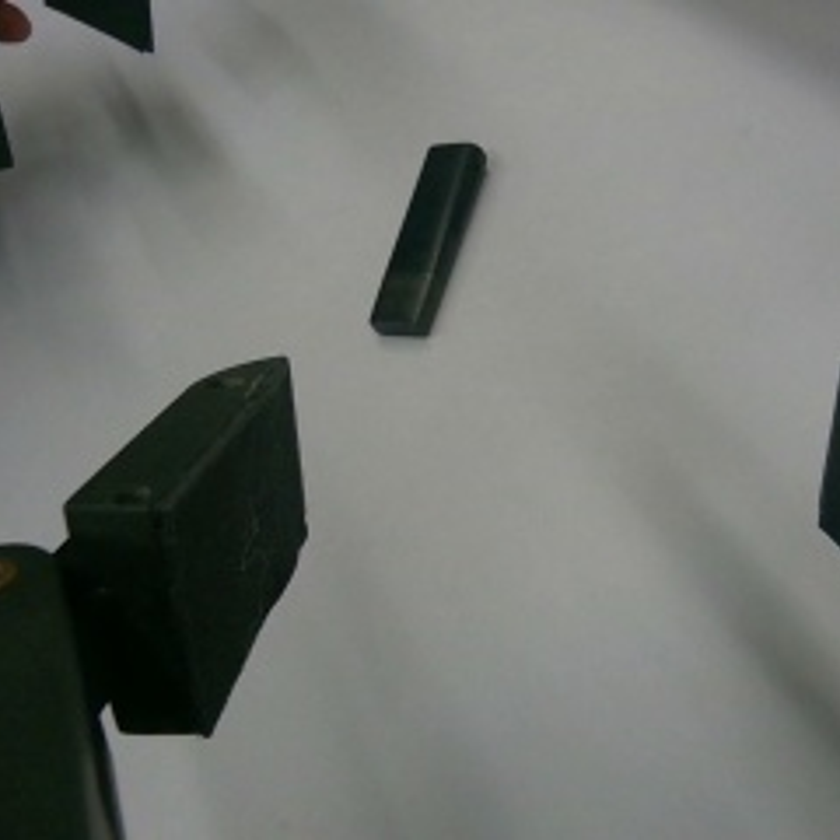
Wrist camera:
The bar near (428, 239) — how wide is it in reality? About 0.7 inches.
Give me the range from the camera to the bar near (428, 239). About 8.3 inches.
